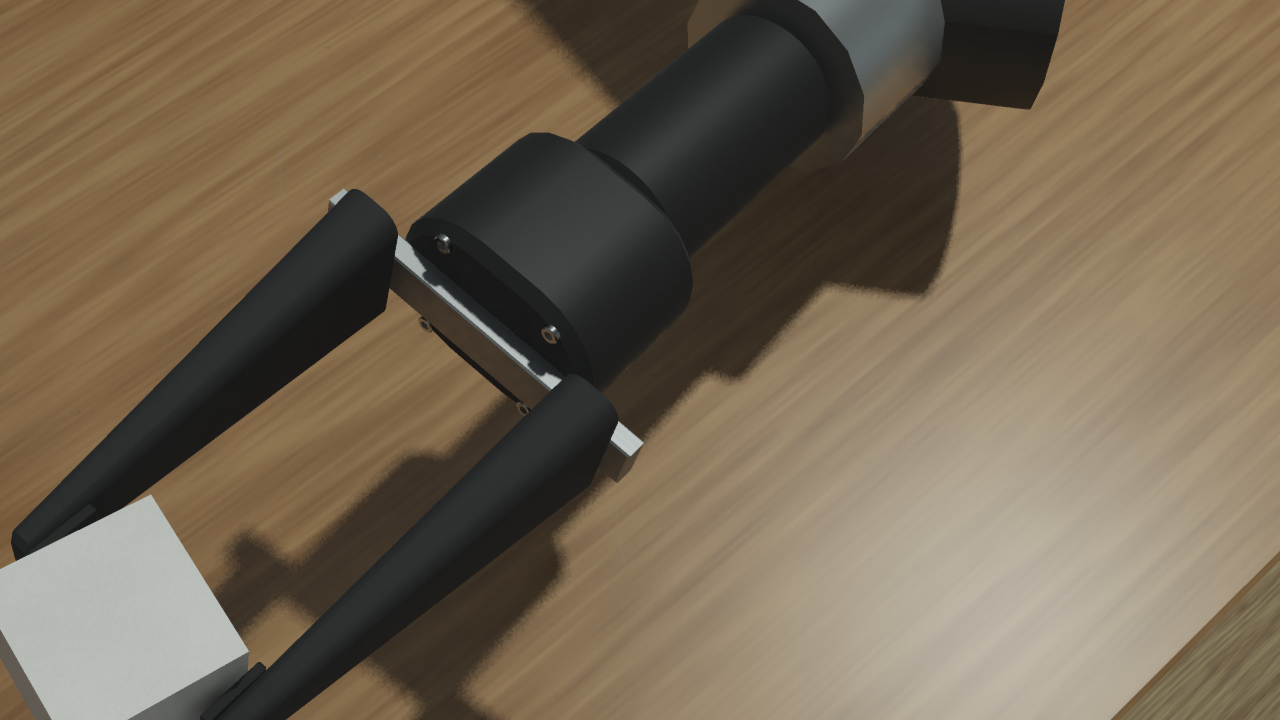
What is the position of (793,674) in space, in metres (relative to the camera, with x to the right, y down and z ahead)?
(0.045, 0.092, 0.472)

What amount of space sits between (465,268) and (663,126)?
2.62 inches

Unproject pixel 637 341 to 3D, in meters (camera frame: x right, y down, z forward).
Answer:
(-0.001, -0.005, 0.392)

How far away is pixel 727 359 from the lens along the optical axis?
1.712 feet

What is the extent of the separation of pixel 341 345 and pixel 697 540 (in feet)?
0.436

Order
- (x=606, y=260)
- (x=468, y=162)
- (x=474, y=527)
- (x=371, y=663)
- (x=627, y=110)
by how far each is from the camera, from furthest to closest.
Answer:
(x=468, y=162) → (x=371, y=663) → (x=627, y=110) → (x=606, y=260) → (x=474, y=527)

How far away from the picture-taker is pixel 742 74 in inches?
16.71

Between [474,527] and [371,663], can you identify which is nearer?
[474,527]

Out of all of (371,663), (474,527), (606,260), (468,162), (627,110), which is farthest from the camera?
(468,162)

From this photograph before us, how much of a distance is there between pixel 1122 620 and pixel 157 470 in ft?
0.937

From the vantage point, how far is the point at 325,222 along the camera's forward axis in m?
0.374

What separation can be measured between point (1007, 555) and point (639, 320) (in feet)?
0.548

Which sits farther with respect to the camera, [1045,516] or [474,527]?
[1045,516]

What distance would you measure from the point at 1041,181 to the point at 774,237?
9.7 centimetres

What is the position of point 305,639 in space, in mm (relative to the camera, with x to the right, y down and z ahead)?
(-69, 58, 333)

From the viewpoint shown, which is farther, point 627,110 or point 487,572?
point 487,572

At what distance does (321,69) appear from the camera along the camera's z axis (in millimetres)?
575

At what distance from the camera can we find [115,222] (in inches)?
21.38

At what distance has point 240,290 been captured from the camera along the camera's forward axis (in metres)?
0.531

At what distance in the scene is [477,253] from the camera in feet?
1.234

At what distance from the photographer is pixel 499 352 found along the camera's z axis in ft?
1.259

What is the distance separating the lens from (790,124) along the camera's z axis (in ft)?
1.413

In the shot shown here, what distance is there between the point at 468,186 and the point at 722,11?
10.5 centimetres
